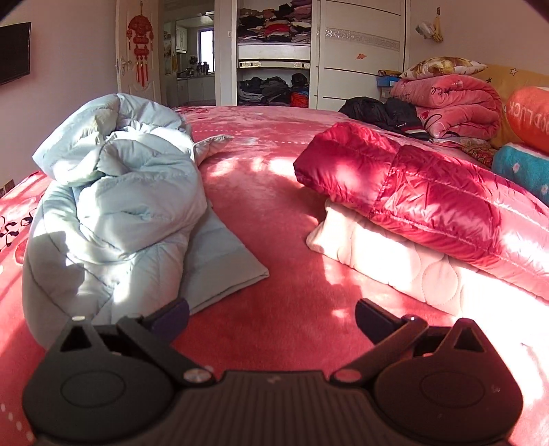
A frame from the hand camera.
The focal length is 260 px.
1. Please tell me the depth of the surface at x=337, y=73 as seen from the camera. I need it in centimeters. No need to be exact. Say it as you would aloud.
One hundred eighty-seven centimetres
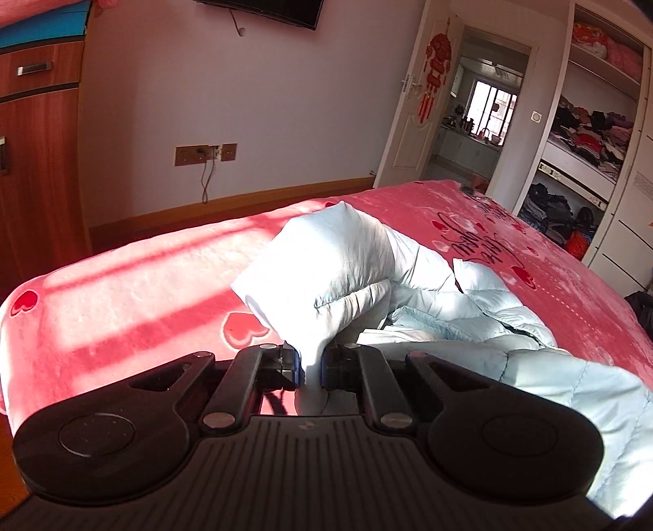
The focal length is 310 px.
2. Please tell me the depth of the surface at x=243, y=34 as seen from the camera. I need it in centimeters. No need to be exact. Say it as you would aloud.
One hundred one centimetres
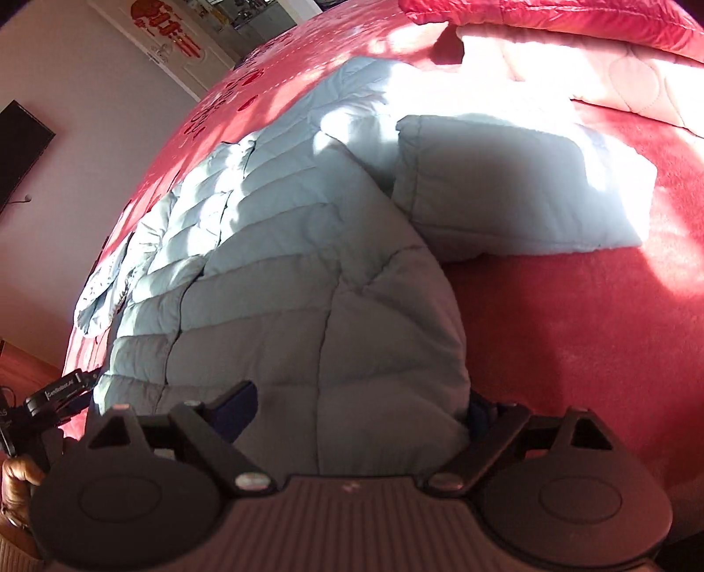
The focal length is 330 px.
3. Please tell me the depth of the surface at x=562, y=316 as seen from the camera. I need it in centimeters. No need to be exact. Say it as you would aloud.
Thirteen centimetres
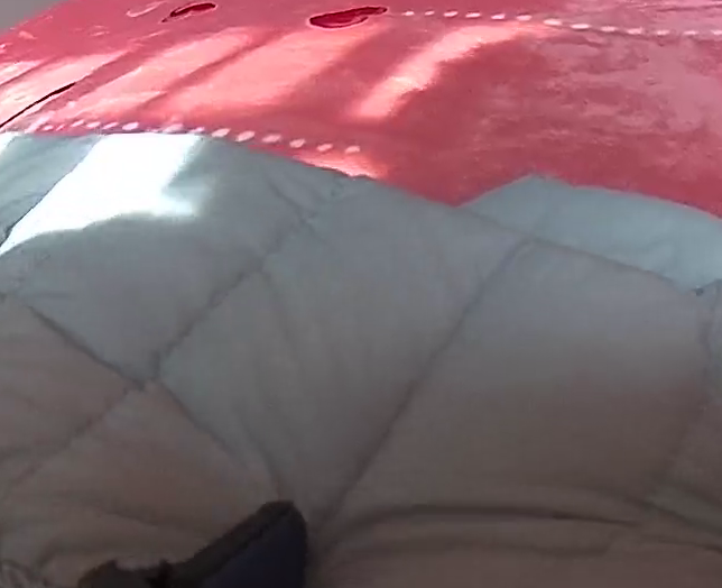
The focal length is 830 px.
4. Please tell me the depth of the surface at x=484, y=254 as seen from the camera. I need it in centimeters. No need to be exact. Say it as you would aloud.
Sixteen centimetres
